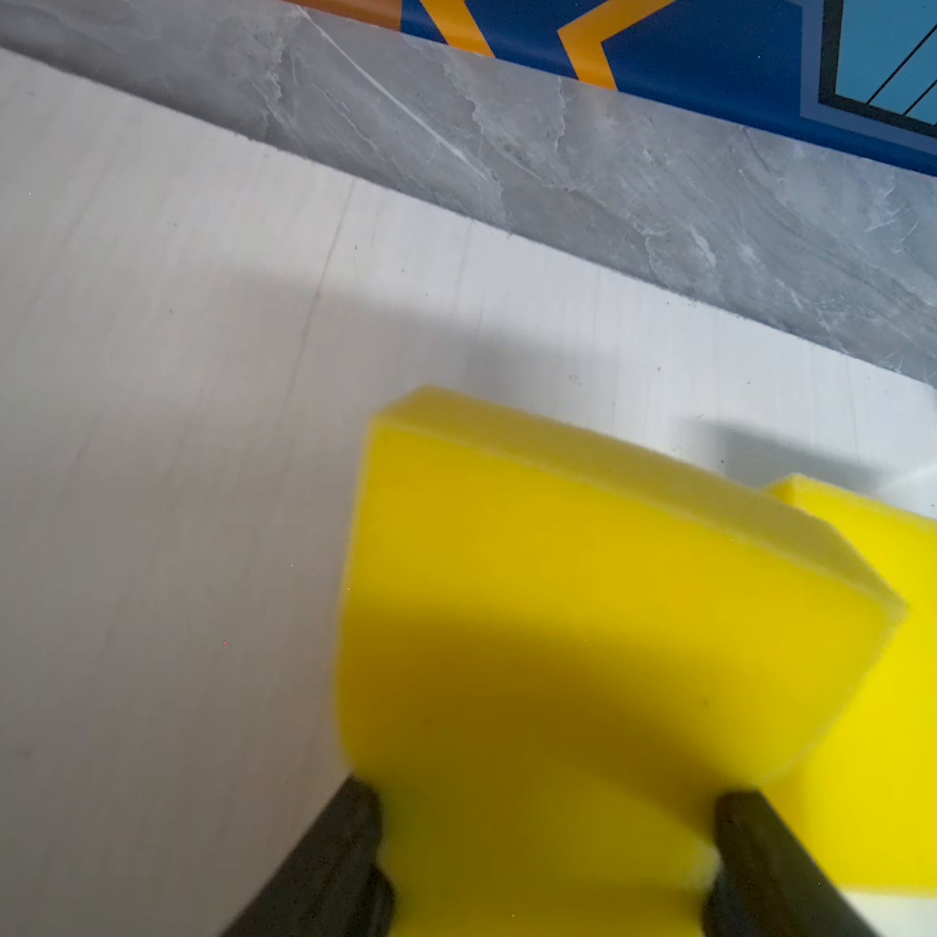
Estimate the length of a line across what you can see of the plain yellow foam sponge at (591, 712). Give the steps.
Real size ≈ 6.4 cm
Edge pixels: (341, 641), (789, 769)
Size in pixels = √((789 − 341)² + (769 − 641)²) = 466 px
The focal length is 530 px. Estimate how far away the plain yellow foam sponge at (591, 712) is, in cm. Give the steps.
Distance from the camera = focal length × real size / size in pixels = 530 × 6.4 / 466 = 7.3 cm
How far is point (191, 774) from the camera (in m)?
0.101
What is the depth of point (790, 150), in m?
0.354
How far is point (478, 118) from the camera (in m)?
0.268
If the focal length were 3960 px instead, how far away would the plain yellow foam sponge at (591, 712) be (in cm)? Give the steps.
Distance from the camera = focal length × real size / size in pixels = 3960 × 6.4 / 466 = 54.4 cm
